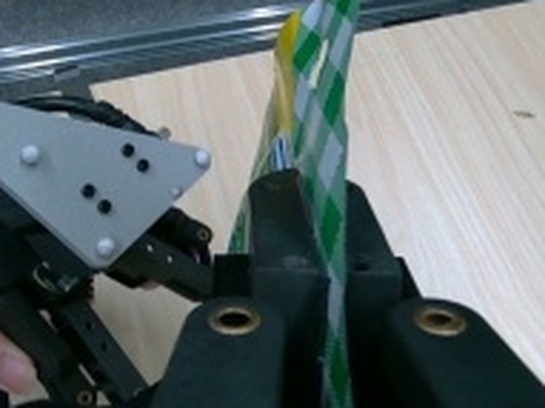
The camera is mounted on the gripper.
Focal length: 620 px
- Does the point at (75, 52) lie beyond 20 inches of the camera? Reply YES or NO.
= YES
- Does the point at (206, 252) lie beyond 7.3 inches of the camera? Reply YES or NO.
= YES
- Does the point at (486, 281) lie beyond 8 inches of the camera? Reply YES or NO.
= YES
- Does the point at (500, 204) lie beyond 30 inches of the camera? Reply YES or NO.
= NO
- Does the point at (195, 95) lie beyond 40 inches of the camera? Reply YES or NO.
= NO
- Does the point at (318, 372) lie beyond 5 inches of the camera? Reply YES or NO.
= NO
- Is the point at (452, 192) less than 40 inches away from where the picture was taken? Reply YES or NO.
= YES
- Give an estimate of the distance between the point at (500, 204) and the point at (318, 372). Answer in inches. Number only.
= 14.4
